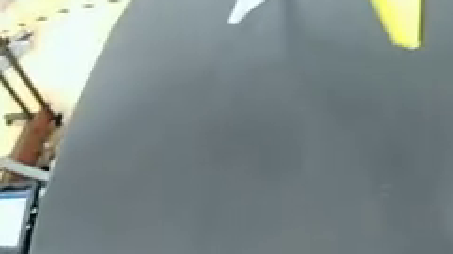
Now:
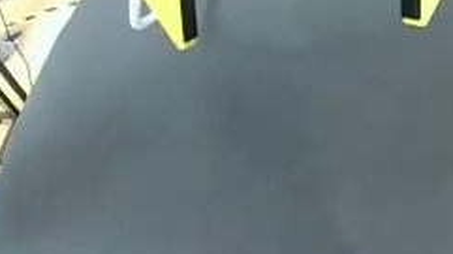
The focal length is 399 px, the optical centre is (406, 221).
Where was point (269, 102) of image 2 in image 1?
[370, 108]
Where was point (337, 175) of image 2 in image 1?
[446, 181]
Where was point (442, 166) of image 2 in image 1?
out of view
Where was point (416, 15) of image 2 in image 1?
out of view
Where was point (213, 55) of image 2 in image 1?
[302, 58]
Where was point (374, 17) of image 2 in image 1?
out of view
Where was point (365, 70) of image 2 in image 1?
out of view
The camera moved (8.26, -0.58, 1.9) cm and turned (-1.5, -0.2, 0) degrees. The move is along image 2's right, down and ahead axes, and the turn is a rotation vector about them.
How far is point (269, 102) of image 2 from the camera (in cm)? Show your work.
Same point in image 1: (370, 108)
Lens distortion: too large to triangulate
Depth by eye ≈ 30.1 cm
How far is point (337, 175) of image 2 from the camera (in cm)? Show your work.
Same point in image 1: (446, 181)
Lens distortion: small
Without the rotation = (446, 181) rotated by (1.5, 0.2, 0) degrees = (448, 170)
Shift in x = 448 − 337 = 111 px
Pixels from centre = 448 − 406 = 42 px
Depth = (focal length × move right − pixels from centre × move ahead) ÷ shift = (399 × 8.26 − 42 × 1.9) ÷ 111 = (3295.74 − 79.8) ÷ 111 = 3215.94 ÷ 111 = 29.0 cm
